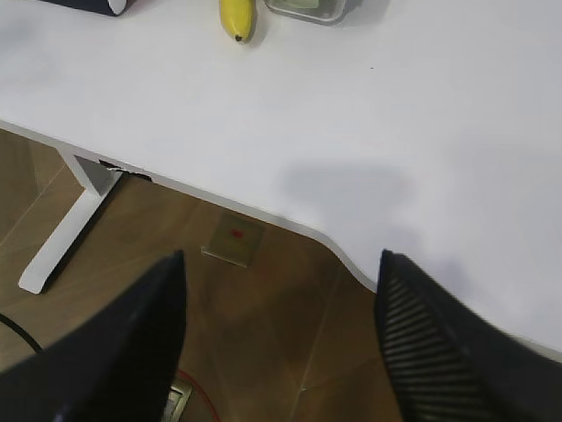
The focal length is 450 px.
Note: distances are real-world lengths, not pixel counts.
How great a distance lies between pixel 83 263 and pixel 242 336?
45.8 cm

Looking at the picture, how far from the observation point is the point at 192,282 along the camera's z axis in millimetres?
1154

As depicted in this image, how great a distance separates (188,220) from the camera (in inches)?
48.91

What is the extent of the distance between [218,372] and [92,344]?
1.032m

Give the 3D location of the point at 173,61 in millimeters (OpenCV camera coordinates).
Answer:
(-101, -141, 419)

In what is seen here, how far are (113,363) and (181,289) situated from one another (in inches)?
1.64

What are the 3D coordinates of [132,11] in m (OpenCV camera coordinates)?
(-0.151, -0.203, 0.454)

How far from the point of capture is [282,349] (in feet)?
3.500

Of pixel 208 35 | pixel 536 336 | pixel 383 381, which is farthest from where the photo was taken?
pixel 383 381

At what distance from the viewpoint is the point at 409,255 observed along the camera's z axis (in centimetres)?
32.0

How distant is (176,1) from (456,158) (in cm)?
32.1

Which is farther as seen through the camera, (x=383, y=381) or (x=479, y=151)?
(x=383, y=381)

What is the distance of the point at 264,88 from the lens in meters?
0.402

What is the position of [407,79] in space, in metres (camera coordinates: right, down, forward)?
(0.116, -0.121, 0.409)

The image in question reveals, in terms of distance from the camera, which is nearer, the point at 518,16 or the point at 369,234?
the point at 369,234

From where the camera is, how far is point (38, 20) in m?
0.445

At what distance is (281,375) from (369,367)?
20.3 cm

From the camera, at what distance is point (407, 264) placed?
0.110 meters

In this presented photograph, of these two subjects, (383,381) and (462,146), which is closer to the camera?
(462,146)

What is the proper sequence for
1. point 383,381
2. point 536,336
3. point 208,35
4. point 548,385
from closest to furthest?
1. point 548,385
2. point 536,336
3. point 208,35
4. point 383,381

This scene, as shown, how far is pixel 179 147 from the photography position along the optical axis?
37.0 cm

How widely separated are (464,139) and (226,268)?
873 mm

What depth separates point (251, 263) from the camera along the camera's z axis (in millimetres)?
1172
